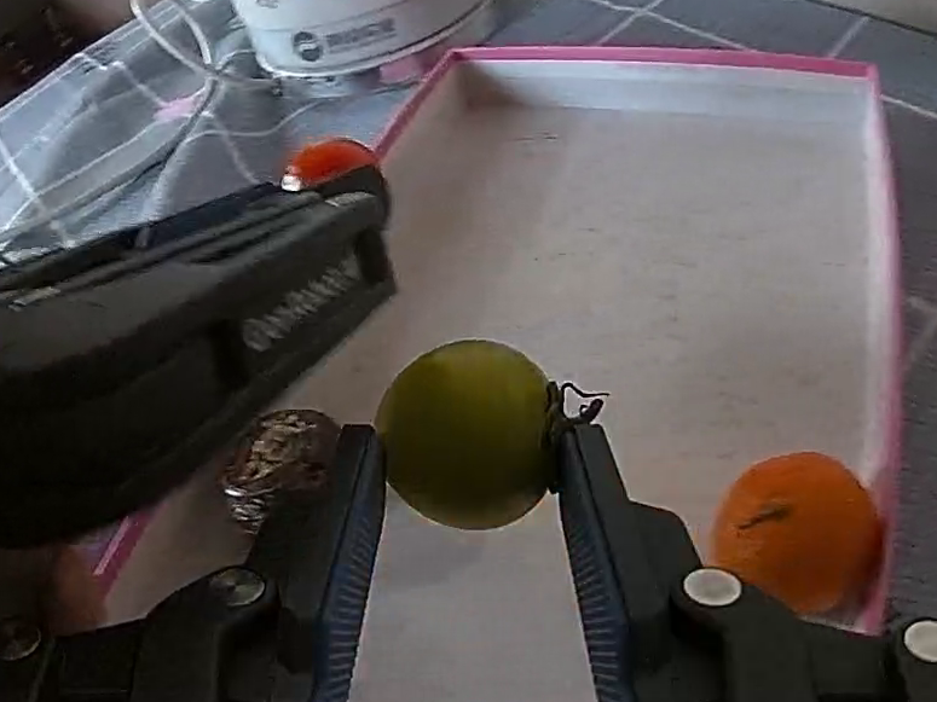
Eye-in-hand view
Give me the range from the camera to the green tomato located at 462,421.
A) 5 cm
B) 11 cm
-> B
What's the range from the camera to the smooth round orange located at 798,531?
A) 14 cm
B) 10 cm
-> A
